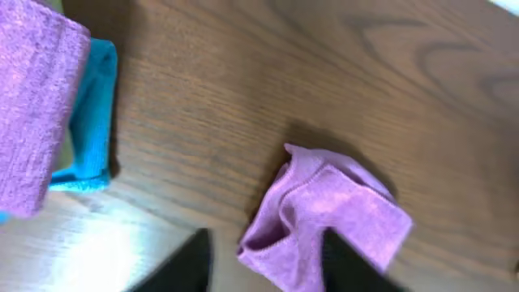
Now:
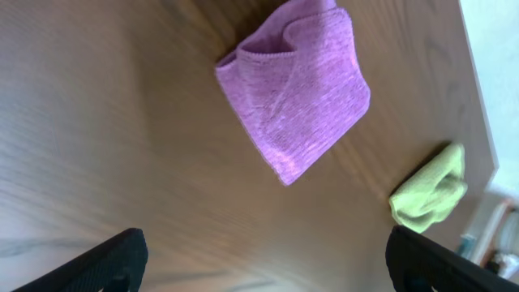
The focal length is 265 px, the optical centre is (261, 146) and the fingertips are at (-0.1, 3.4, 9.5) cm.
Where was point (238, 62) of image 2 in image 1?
[247, 256]
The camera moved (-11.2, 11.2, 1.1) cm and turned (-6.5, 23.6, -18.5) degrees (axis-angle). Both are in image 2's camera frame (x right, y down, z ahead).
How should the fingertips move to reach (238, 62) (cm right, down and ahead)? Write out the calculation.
In image 1: (247, 256)
Lens distortion: small
With the camera's turn undone = (247, 256) rotated by (6.5, -23.6, 18.5) degrees = (98, 205)
Parallax in y = 205 - 62 = 143 px
Pixels from centre = 205 - 146 = 59 px
Depth = (focal length · move down - pixels from centre · move ahead) / parallax = (265 · 11.2 - 59 · 1.1) / 143 = (2968 - 64.9) / 143 = 2903.1 / 143 = 20.3 cm
Right of the camera = (x - centre x) · depth / focal length = (238 - 261) · 20.3 / 265 = -1.8 cm
Down from the camera = (y - centre y) · depth / focal length = (62 - 146) · 20.3 / 265 = -6.4 cm
Offset = (right, down, depth) - fingertips = (-1.8, -6.4, 20.3) - (-0.1, 3.4, 9.5) = (-1.7, -9.8, 10.8) cm
Between the fingers? no
